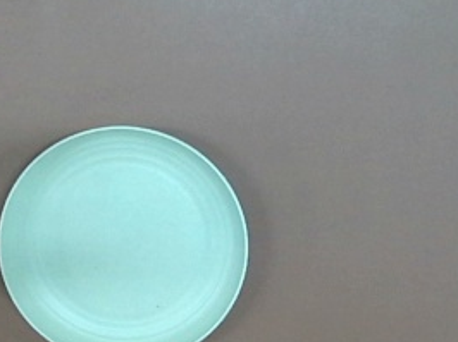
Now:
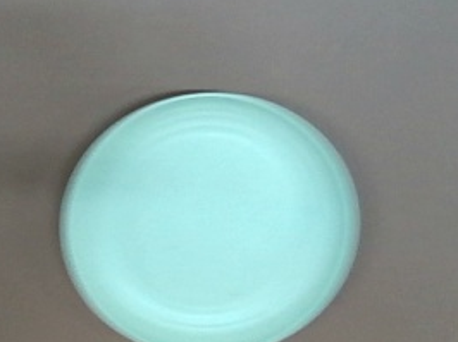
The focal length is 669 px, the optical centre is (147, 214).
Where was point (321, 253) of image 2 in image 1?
[225, 260]
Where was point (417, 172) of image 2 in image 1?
[299, 182]
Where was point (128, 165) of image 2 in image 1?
[50, 196]
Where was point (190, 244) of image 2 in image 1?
[111, 263]
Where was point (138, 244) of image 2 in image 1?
[67, 266]
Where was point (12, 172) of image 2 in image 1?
out of view
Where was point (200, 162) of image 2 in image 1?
[112, 189]
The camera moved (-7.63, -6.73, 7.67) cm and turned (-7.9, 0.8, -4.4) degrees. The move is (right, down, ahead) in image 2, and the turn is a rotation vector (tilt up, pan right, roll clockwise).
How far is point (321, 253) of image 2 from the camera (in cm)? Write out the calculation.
Match in image 1: (225, 260)
Lens distortion: small
Corrected for the turn = (225, 260) rotated by (7.9, -0.8, 4.4) degrees = (215, 173)
Shift in x = 215 − 321 = -106 px
Pixels from centre = 215 − 147 = 68 px
Depth = (focal length × move right − pixels from centre × move ahead) ÷ shift = (669 × (-7.63) − 68 × 7.67) ÷ (-106) = (-5104.47 − 521.56) ÷ (-106) = -5626.03 ÷ (-106) = 53.1 cm
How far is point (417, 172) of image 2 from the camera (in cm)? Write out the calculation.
Match in image 1: (299, 182)
Lens distortion: small
Corrected for the turn = (299, 182) rotated by (7.9, -0.8, 4.4) degrees = (297, 100)
Shift in x = 297 − 417 = -120 px
Pixels from centre = 297 − 147 = 150 px
Depth = (focal length × move right − pixels from centre × move ahead) ÷ shift = (669 × (-7.63) − 150 × 7.67) ÷ (-120) = (-5104.47 − 1150.5) ÷ (-120) = -6254.97 ÷ (-120) = 52.1 cm
